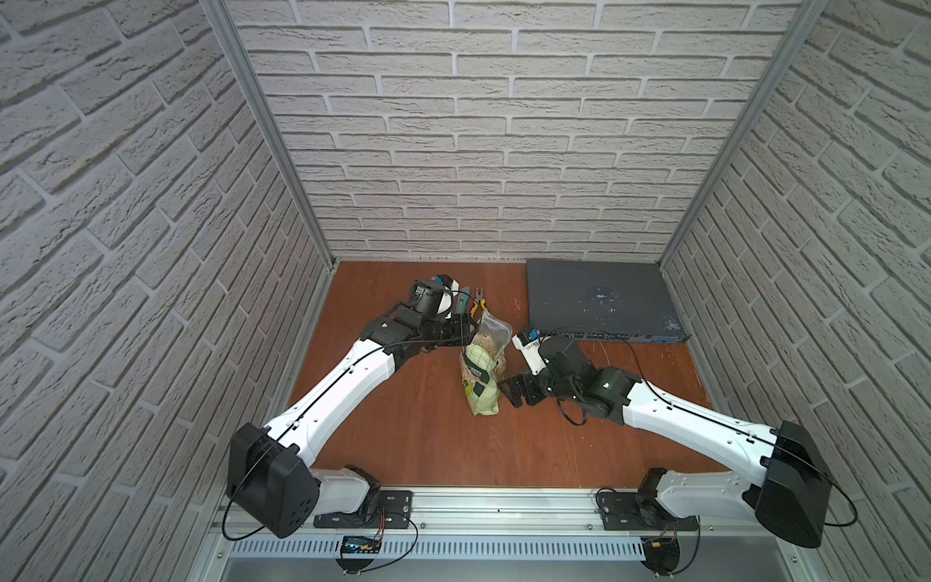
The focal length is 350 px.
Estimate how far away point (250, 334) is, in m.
0.85
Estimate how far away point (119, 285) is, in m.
0.53
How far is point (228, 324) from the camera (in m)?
0.77
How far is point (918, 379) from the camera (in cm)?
53.6
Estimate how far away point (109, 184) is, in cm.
50.7
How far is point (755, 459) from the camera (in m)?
0.43
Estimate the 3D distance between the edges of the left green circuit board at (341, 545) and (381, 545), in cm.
8.9
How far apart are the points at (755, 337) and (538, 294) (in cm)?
55.5
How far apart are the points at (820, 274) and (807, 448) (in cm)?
44.4
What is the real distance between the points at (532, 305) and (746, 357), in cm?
55.7
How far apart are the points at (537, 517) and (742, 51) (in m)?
1.11
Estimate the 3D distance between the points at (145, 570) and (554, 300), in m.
1.03
